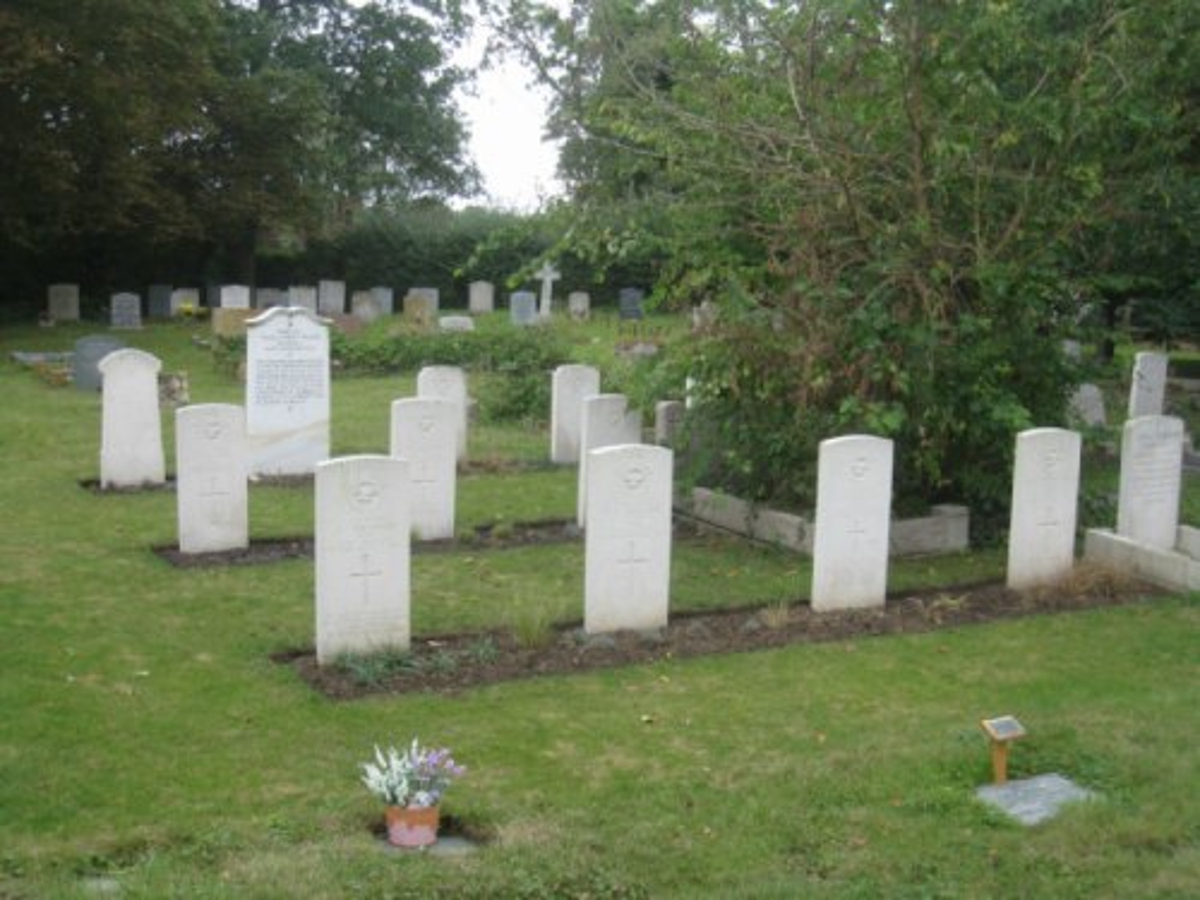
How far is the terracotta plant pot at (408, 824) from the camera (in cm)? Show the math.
Edges: (385, 826), (439, 826)
True size ~ 21.3 cm
Apparent size = 439 - 385 = 54 px
Focal length ~ 1400 px
Depth = focal length * true size / apparent size = 1400 * 21.3 / 54 = 552.2 cm
